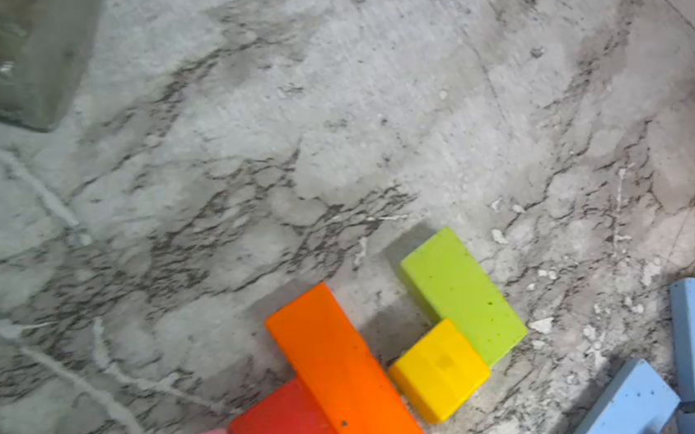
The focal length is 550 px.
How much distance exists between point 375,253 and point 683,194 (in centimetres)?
17.6

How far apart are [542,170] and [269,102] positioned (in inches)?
5.28

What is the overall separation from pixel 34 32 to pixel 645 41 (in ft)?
0.955

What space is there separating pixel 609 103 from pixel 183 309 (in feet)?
0.773

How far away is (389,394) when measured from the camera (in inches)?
8.58

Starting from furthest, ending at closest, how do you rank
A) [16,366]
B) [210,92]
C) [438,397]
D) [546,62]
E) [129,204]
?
[546,62] > [210,92] > [129,204] > [16,366] > [438,397]

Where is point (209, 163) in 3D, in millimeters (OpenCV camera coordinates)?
(-55, -19, 261)

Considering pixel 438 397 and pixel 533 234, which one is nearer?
pixel 438 397

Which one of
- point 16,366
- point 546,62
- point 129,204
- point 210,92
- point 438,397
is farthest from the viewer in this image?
point 546,62

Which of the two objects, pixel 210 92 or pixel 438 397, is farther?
pixel 210 92

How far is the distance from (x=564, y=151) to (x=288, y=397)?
18.2cm

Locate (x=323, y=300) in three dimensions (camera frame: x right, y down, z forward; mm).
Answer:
(-8, 33, 230)

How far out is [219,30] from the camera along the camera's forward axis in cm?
28.3

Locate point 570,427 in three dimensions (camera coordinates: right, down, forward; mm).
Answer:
(103, 91, 232)

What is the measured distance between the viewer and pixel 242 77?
0.276 meters

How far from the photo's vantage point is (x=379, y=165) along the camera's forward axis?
0.878 feet

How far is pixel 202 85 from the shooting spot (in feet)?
0.895

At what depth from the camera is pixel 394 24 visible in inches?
11.60

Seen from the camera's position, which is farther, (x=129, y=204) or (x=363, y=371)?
(x=129, y=204)

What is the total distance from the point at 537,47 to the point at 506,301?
135 mm

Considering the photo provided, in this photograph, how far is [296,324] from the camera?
0.739 feet

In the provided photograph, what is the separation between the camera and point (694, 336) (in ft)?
0.777

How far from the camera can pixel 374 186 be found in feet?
0.866
